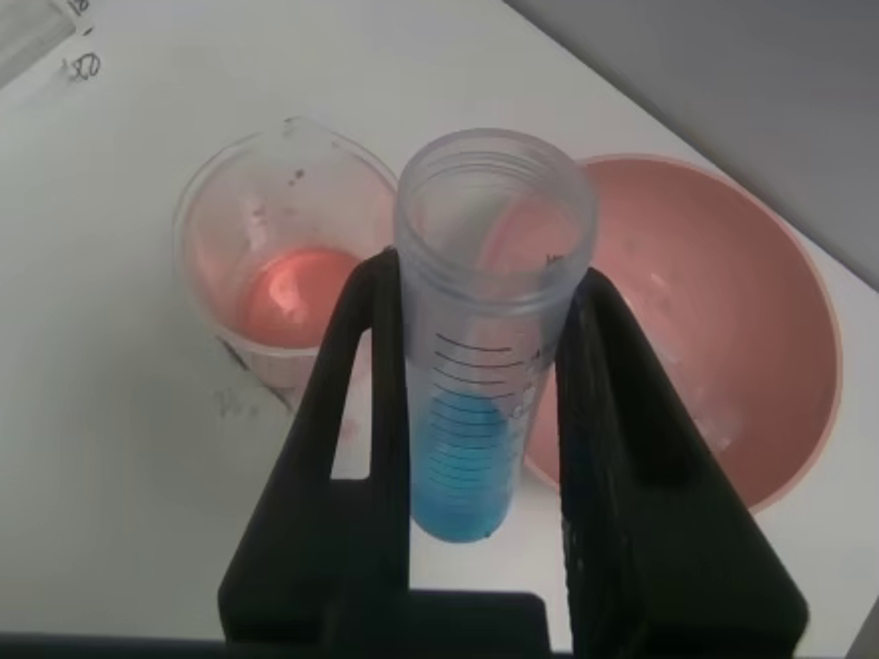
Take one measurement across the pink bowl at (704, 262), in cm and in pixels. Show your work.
Physical span: about 13.6 cm
Opposite edges: (634, 155), (820, 449)
Span in pixels = sqrt((820 - 634)^2 + (449 - 155)^2) = 348 px
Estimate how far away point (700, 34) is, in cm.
30.9
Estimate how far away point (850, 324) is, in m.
0.34
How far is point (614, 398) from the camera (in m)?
0.09
